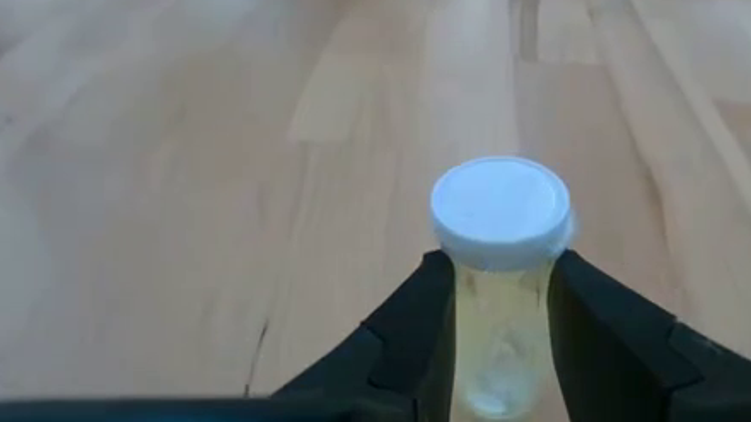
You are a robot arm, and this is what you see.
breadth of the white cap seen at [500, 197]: 2.6 centimetres
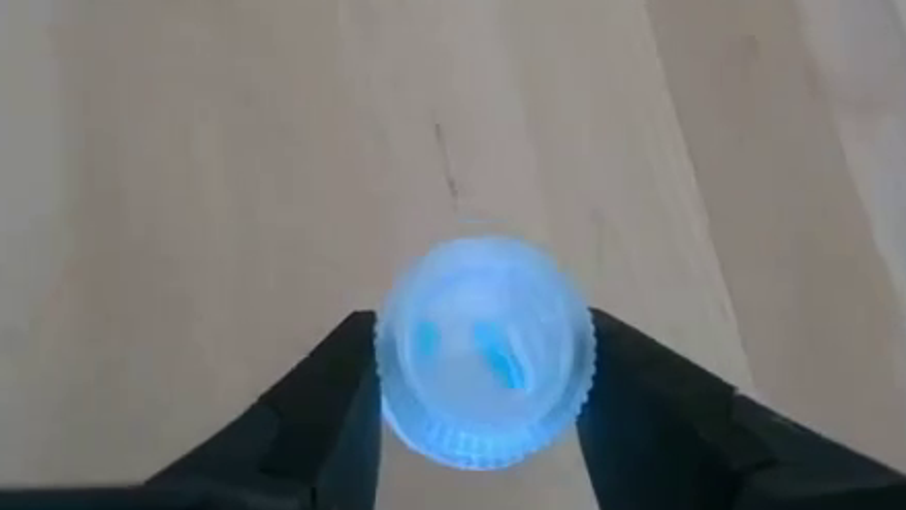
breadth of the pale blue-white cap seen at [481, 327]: 3.0 centimetres
